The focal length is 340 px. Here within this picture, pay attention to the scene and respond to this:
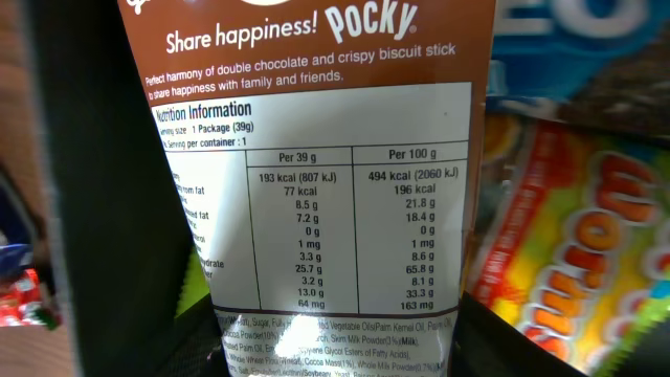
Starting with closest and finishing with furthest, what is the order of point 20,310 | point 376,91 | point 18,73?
point 376,91 < point 18,73 < point 20,310

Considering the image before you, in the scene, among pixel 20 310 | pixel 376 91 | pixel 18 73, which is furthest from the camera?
pixel 20 310

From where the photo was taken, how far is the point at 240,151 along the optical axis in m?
0.064

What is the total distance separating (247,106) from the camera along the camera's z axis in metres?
0.063

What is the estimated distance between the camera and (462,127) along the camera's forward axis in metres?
0.061

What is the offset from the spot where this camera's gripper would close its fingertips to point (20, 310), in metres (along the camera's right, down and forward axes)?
(-0.171, 0.033, 0.090)

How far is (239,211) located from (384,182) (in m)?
0.029

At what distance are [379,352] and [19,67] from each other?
0.206 meters

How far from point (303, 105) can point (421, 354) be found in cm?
5.5

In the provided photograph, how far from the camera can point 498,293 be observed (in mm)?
113

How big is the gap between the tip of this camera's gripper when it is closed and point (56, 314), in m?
0.189

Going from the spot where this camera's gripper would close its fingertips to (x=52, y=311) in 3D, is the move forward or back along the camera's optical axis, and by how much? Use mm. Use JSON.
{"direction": "forward", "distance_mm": 97}

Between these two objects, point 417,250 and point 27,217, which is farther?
point 27,217

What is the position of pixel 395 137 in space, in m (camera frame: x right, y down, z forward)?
(0.011, -0.009, 0.061)

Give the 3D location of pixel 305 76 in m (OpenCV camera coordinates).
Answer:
(-0.005, -0.020, 0.060)

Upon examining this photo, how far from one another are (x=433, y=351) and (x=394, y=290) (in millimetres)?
16

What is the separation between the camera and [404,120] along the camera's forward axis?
0.061 metres

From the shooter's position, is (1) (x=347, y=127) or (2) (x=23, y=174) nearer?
(1) (x=347, y=127)

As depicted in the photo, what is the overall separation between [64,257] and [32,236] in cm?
11.0

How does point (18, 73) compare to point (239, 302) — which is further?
point (18, 73)

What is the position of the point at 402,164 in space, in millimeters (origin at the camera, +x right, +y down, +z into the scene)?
(13, -4, 62)

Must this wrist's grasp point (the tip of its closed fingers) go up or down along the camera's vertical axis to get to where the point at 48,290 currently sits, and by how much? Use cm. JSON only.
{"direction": "down", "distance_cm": 2.3}

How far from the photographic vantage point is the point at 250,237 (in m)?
0.068

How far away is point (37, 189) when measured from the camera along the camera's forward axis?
0.184 meters

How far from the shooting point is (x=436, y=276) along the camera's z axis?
66mm

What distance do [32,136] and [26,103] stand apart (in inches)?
0.67

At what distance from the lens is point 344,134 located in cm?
6.2
